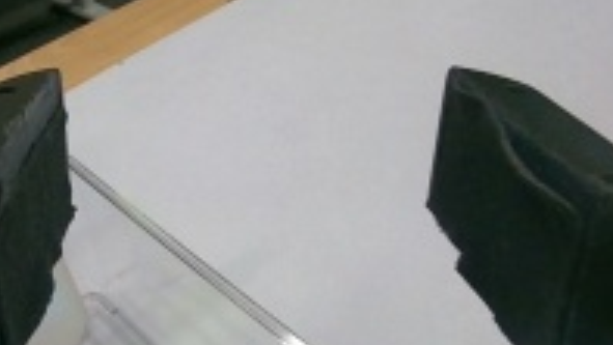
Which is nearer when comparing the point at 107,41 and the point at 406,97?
the point at 406,97

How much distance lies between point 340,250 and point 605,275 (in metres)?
0.215

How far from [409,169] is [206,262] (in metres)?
0.110

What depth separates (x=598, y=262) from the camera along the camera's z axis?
8.0 cm

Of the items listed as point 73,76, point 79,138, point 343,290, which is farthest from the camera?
point 73,76

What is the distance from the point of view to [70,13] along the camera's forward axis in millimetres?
1872

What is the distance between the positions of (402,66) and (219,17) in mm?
137

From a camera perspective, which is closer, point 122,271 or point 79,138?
point 122,271

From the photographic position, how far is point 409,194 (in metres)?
0.322

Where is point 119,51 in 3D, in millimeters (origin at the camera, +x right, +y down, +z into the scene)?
(-134, -87, 465)

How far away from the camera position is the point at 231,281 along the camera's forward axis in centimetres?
28.0

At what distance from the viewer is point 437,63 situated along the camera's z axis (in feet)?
1.347

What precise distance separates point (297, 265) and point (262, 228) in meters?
0.026

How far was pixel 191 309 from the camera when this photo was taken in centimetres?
26.9

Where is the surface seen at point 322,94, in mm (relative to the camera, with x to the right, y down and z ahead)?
(7, -44, 388)

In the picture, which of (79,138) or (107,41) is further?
(107,41)

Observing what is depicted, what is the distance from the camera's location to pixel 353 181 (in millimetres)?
329

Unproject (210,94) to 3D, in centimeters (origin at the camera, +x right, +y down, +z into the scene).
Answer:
(-5.7, -4.6, 39.0)

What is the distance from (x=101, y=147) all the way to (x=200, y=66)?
0.303ft

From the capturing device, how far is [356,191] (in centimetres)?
32.4

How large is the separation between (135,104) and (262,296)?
0.163m

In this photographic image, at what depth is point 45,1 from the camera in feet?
6.448

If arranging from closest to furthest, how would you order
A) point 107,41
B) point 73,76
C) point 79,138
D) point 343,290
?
point 343,290, point 79,138, point 73,76, point 107,41
